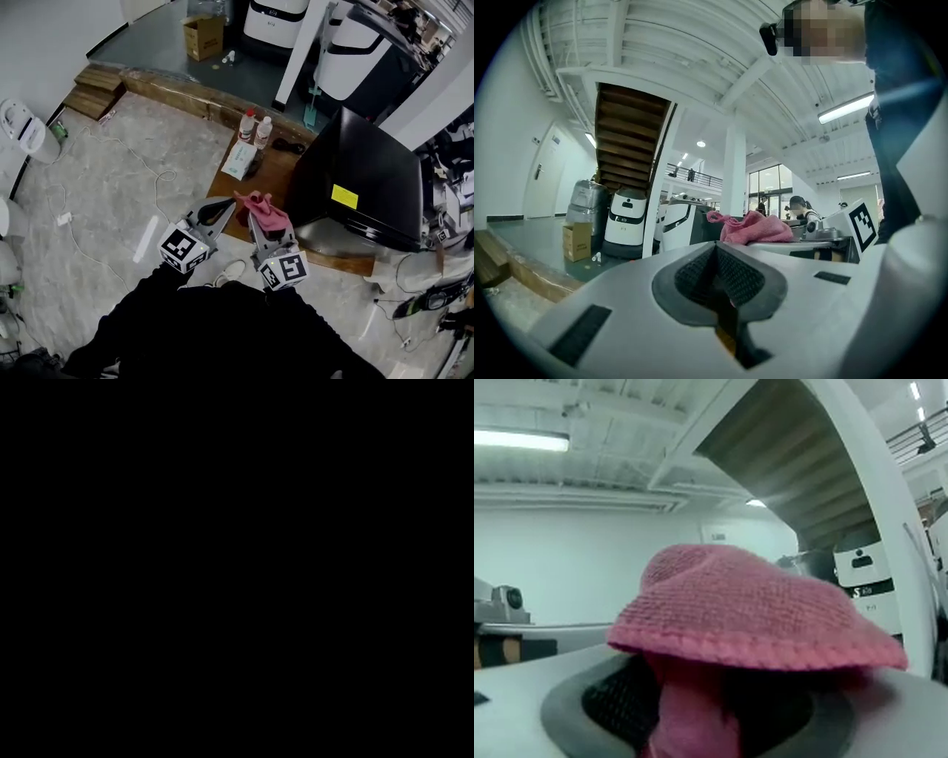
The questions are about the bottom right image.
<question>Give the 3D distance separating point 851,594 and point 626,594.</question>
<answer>~2.60 m</answer>
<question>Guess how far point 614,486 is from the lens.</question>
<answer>~2.75 m</answer>
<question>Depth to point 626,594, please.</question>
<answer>~2.85 m</answer>
